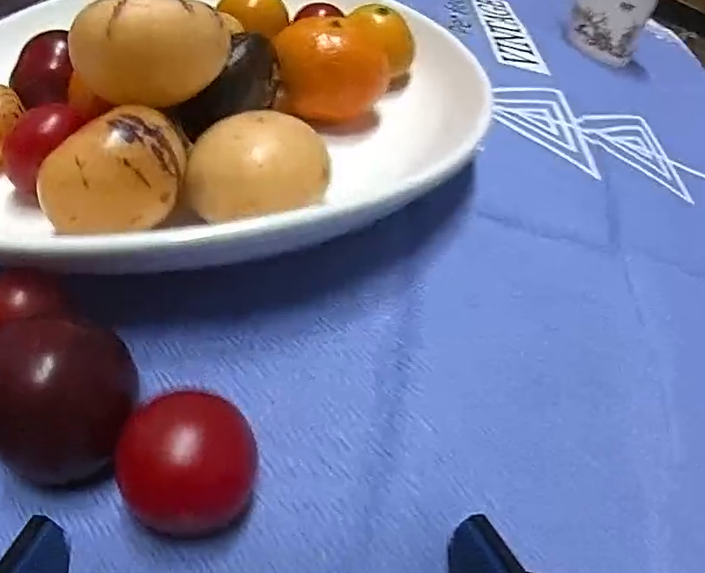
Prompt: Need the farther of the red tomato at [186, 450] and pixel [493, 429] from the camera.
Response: pixel [493, 429]

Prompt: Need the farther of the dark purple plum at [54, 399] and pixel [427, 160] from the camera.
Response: pixel [427, 160]

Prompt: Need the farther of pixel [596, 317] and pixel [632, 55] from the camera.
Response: pixel [632, 55]

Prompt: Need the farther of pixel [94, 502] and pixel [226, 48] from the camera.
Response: pixel [226, 48]

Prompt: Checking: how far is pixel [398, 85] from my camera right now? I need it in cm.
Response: 24.3 cm

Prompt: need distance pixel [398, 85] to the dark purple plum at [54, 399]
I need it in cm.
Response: 20.6 cm

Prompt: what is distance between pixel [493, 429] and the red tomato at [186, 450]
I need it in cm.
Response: 8.1 cm

